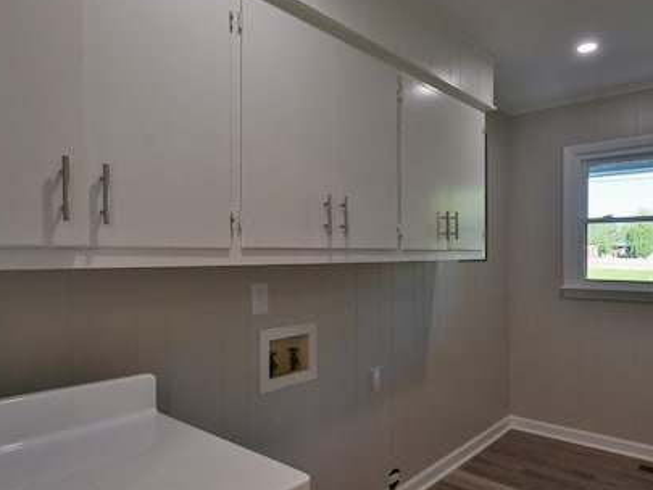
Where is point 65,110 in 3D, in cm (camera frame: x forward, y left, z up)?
(115, 56, 29)

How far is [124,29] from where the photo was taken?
1253 mm

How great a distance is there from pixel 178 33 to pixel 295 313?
1128 mm

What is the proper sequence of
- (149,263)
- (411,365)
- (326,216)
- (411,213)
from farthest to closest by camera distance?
(411,365) > (411,213) > (326,216) > (149,263)

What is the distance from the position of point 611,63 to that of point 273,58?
227 cm

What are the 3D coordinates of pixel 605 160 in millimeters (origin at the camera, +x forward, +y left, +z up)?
(3296, -1928, 584)

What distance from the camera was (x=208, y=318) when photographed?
1.79 meters

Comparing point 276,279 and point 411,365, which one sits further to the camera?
point 411,365

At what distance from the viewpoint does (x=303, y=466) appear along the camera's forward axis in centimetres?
208

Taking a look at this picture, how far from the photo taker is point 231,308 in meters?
1.85

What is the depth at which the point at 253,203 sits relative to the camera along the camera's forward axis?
152 centimetres

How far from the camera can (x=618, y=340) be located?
320 centimetres

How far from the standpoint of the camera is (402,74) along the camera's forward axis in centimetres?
211

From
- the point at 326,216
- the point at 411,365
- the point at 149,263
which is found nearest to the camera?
the point at 149,263

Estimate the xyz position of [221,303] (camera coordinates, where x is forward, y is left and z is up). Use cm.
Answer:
(182, 37, -22)

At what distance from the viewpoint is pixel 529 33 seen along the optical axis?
2.49 metres

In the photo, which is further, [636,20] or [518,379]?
[518,379]

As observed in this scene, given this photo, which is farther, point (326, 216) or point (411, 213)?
point (411, 213)

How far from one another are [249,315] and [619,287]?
263 centimetres

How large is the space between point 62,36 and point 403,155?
131 cm

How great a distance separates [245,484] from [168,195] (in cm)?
72

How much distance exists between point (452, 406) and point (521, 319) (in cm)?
105

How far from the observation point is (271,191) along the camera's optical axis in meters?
1.57
